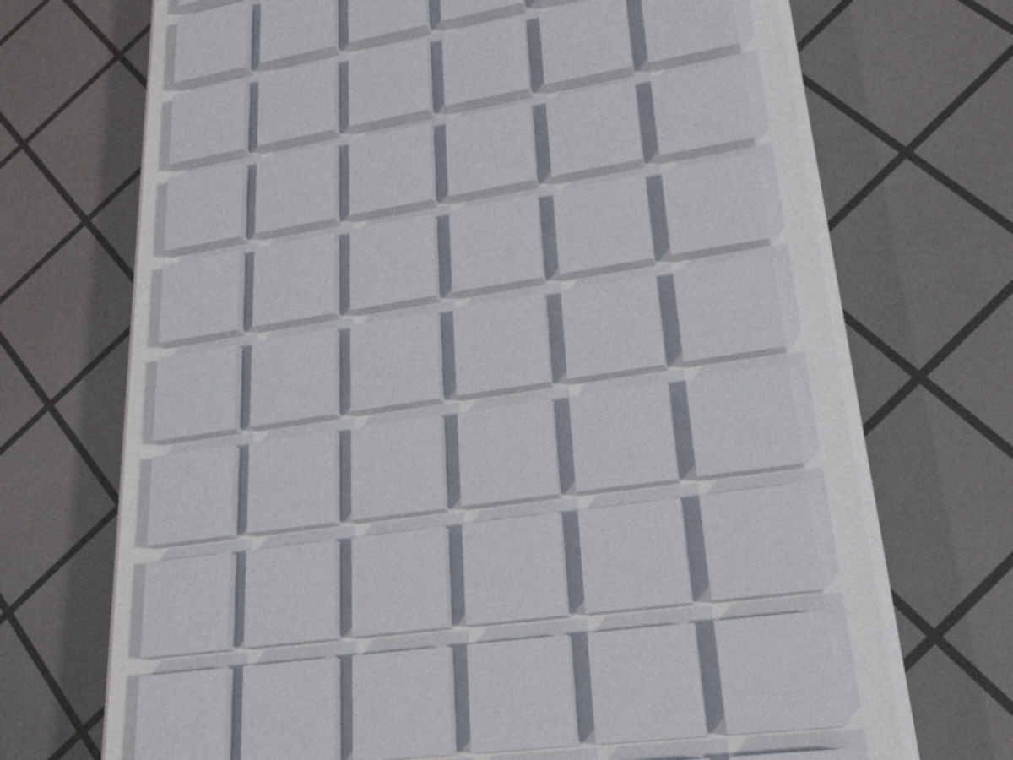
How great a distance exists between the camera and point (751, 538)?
17.3 centimetres

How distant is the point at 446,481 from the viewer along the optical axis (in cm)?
19.1

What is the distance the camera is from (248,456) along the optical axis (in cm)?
20.4

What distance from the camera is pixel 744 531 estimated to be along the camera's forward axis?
17.3cm

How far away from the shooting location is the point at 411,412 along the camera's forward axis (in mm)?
198

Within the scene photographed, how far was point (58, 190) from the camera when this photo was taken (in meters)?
0.256

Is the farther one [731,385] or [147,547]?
[147,547]

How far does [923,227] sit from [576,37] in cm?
7.0

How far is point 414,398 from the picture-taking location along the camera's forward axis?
0.642 ft

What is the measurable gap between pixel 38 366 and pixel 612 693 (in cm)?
14.2

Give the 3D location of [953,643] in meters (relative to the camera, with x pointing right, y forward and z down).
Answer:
(0.068, 0.176, 0.040)

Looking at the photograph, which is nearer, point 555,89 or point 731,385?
point 731,385

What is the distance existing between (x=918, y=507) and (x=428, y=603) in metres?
0.079

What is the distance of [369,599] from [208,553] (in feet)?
0.108

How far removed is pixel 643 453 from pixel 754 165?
0.172ft

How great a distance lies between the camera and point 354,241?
0.687 feet

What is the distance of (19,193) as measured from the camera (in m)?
0.259

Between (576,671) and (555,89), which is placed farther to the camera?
(555,89)

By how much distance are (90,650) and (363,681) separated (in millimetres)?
65

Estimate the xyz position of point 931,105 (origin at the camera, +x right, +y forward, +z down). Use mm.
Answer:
(75, 206, -49)

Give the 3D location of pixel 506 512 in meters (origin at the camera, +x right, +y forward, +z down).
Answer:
(0.000, 0.188, 0.021)
